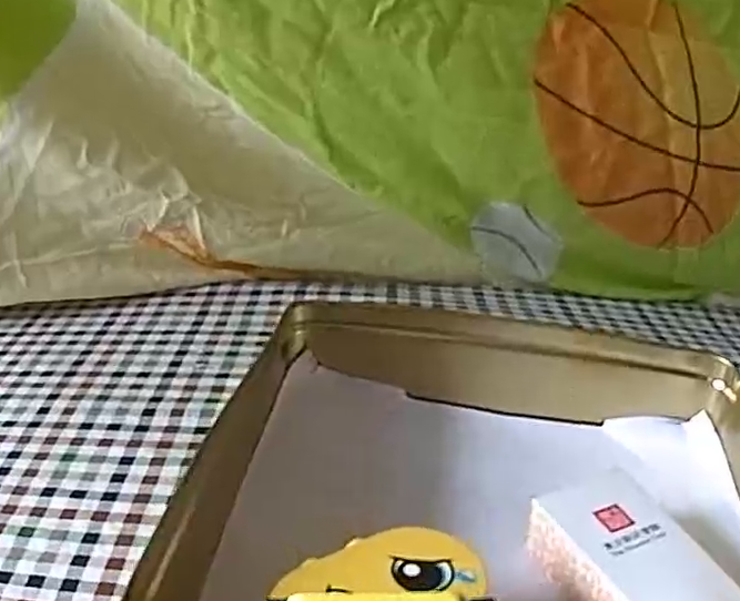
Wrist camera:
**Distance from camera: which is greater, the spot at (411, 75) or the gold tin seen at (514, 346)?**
spot at (411, 75)

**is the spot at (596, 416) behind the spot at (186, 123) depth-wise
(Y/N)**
N.

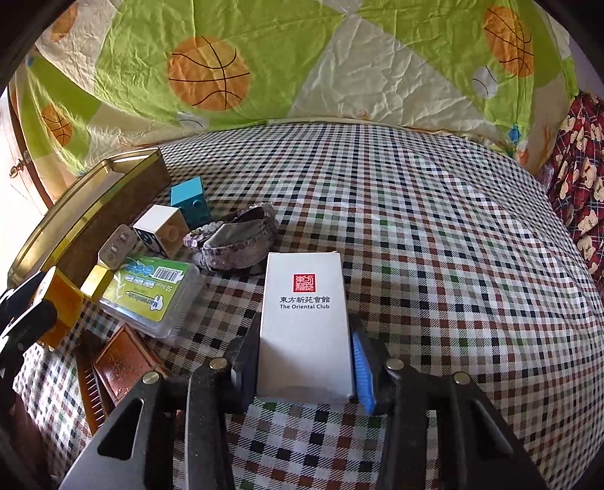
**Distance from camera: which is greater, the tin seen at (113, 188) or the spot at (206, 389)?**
tin seen at (113, 188)

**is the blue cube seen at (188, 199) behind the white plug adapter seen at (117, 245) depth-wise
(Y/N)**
Y.

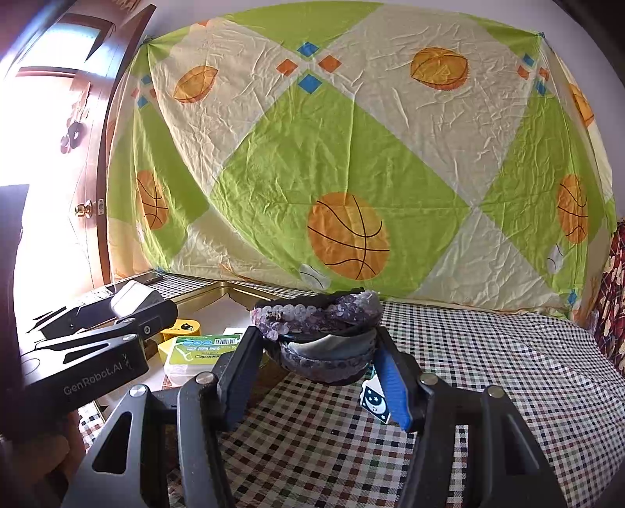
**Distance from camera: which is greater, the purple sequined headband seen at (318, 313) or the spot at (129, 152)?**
spot at (129, 152)

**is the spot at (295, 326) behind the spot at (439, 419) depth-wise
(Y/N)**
Y.

